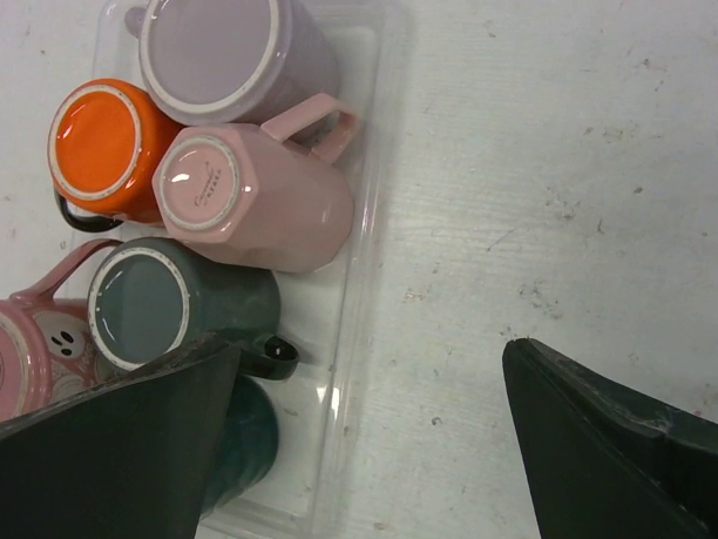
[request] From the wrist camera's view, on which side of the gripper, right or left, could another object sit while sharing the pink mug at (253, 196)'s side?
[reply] Left.
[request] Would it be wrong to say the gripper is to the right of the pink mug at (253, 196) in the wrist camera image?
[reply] No.
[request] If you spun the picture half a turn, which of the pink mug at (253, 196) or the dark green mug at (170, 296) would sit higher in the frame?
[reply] The dark green mug.
